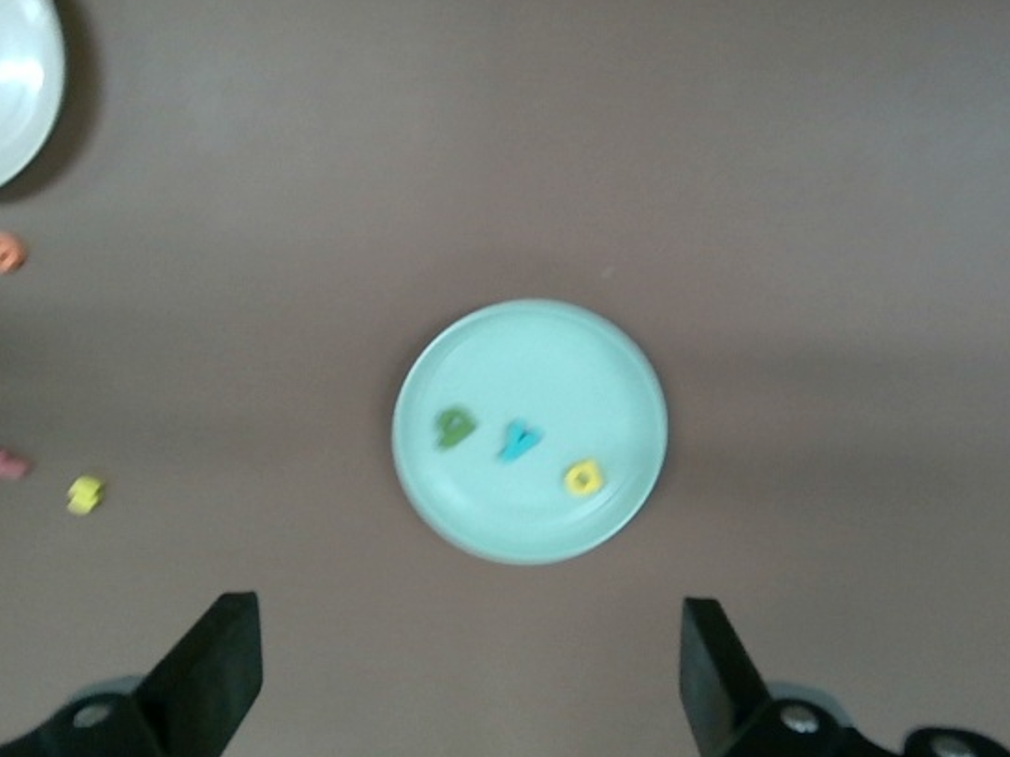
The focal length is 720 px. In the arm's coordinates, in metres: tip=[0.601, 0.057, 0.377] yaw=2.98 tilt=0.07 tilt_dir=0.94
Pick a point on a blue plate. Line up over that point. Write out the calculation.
Blue plate: pixel (529, 422)
Spot straight below the gripper: (521, 343)
Error right in the picture: about 0.006 m
Error up in the picture: about -0.062 m
Picture right, in the arm's axes = (cos(yaw), sin(yaw)) = (cos(2.98), sin(2.98)) = (-0.987, 0.161)
Picture up, in the arm's axes = (-sin(yaw), cos(yaw)) = (-0.161, -0.987)
Move = error right * picture right + error up * picture up = 0.006 * (-0.987, 0.161) + (-0.062) * (-0.161, -0.987) = (0.004, 0.062) m
Target = tip + move = (0.601, 0.057) + (0.004, 0.062) = (0.605, 0.119) m
Length of the move = sqrt(0.004^2 + 0.062^2) = 0.062 m
Lined up before the move (within 0.02 m)? 0.062 >= 0.02, so no
